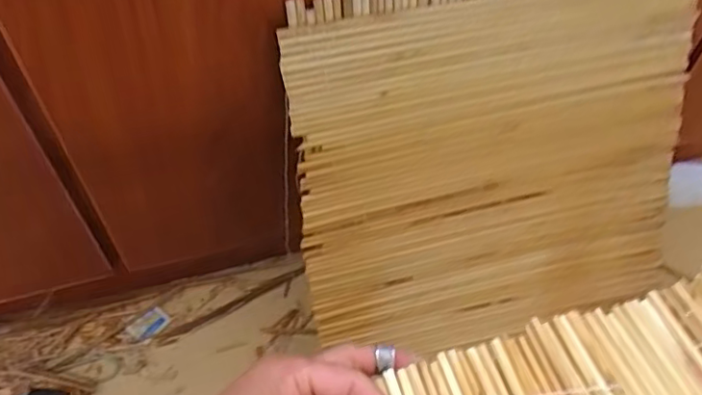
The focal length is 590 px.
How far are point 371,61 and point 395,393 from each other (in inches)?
13.35

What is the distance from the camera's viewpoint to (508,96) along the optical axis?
0.62 meters

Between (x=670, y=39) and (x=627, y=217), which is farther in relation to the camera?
(x=627, y=217)

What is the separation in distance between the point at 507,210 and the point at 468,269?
84 millimetres

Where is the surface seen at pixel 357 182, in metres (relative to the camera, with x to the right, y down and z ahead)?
(0.007, -0.016, 0.615)

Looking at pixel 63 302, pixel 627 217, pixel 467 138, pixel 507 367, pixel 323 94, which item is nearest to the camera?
pixel 507 367

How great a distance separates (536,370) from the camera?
0.32 metres

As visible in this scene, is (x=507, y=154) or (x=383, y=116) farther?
(x=507, y=154)

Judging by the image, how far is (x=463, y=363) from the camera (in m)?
0.33

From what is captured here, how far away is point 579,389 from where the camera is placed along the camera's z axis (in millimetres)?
316

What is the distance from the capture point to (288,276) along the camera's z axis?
0.86 meters

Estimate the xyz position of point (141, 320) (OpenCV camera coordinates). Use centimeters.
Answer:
(-28.9, 17.0, 81.1)

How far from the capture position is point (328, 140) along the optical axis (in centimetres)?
58.4

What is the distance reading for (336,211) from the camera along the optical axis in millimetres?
622

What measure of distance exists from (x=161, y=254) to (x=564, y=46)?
1.766ft

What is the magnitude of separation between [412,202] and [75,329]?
1.609 ft

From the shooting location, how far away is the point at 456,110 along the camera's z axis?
0.61 meters

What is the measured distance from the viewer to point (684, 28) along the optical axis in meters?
0.64

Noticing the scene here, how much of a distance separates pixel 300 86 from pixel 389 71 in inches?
3.56

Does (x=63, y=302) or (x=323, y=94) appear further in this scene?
(x=63, y=302)

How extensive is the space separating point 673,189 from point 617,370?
0.80 meters

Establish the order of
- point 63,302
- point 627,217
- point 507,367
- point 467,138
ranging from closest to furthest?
1. point 507,367
2. point 467,138
3. point 627,217
4. point 63,302

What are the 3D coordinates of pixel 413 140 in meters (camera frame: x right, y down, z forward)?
(0.066, -0.060, 0.613)
